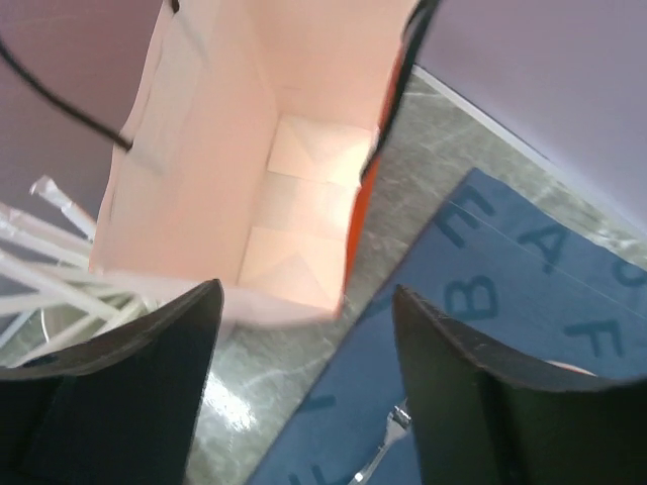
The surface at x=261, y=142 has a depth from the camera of 41.0 cm.
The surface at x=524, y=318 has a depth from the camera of 41.0 cm.
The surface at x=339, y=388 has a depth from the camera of 40.3 cm.
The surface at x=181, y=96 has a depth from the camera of 22.2 cm.
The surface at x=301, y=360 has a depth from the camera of 41.6 cm.
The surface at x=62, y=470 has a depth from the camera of 6.4 cm.
